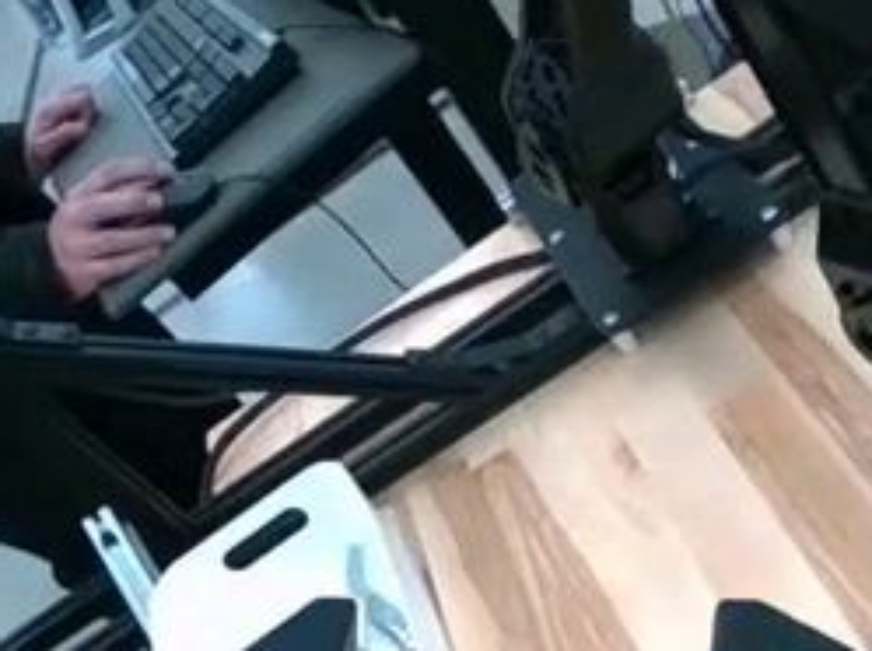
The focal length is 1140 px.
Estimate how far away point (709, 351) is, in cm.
64.0
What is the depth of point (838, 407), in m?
0.566
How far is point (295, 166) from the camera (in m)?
0.986
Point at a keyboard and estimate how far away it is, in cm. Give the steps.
Location: (204, 64)
Opposite edges: (148, 112), (244, 16)
Apparent span = sqrt((244 - 148)**2 + (112 - 16)**2) = 136 px
True span ~ 13.9 cm
Depth = focal length * true span / apparent span = 1140 * 13.9 / 136 = 116.5 cm
